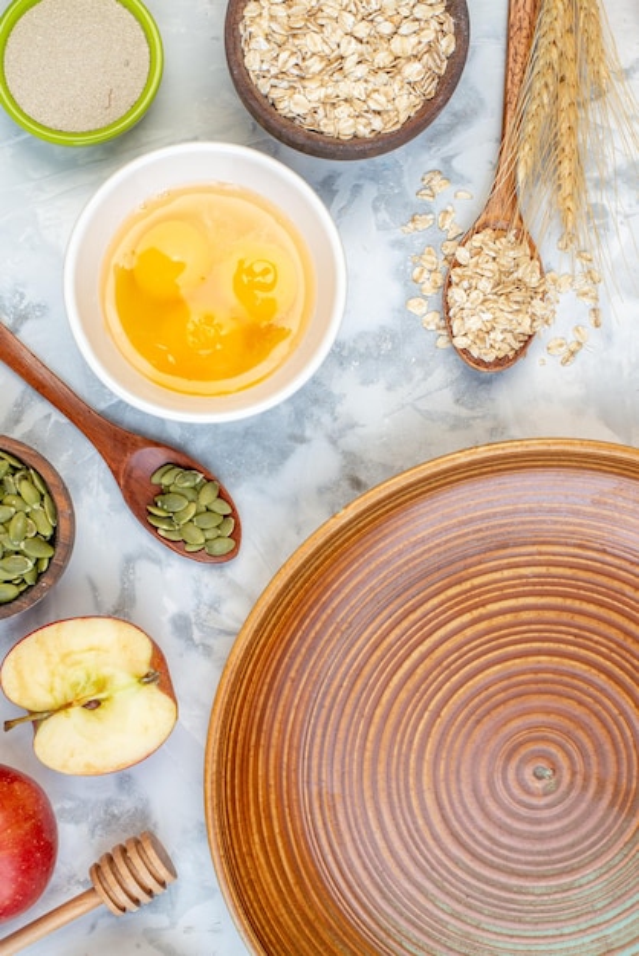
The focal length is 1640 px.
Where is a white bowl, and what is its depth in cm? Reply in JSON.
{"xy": [178, 176], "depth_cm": 71.9}
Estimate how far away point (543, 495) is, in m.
0.71
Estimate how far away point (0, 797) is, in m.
0.71
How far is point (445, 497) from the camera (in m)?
0.71
